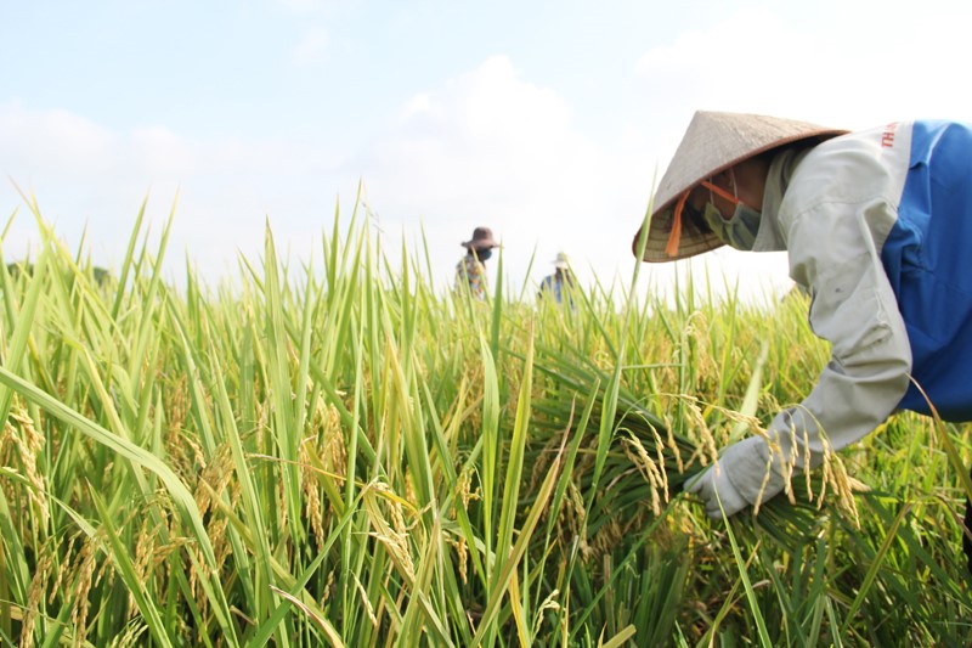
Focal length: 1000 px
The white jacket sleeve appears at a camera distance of 1.5 metres.
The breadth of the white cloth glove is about 0.1 metres.
